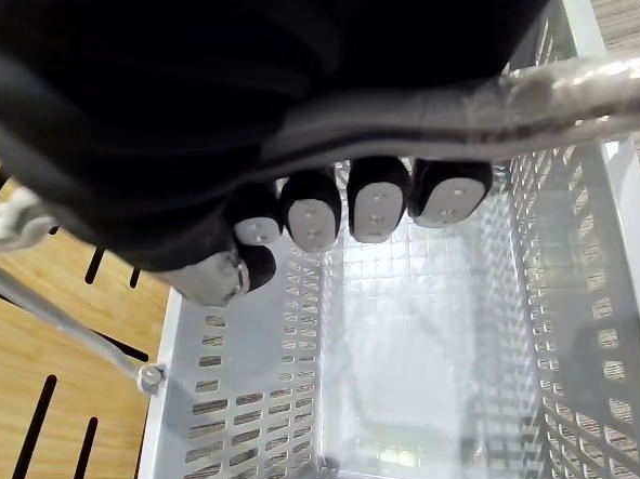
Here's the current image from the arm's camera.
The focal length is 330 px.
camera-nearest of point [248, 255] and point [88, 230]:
point [88, 230]
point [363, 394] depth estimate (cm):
30.5
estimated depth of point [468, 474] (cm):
30.9
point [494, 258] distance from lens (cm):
34.6
